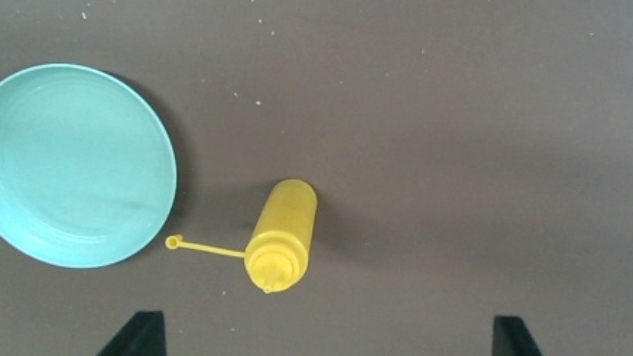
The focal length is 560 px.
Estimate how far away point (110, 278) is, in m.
0.570
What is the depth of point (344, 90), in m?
0.535
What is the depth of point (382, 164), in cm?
54.8
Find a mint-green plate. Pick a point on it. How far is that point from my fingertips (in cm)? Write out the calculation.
Where the fingertips would meet: at (333, 327), depth ≈ 16.4 cm
Mint-green plate: at (70, 164), depth ≈ 54.2 cm
Ahead = object depth − fingertip depth = 54.2 − 16.4 = 37.8 cm
Right of the fingertips ≈ -28.2 cm
Down from the fingertips ≈ -2.1 cm
Total distance = √(ahead² + right² + down²) = √(37.8² + (-28.2)² + (-2.1)²) = 47.2 cm
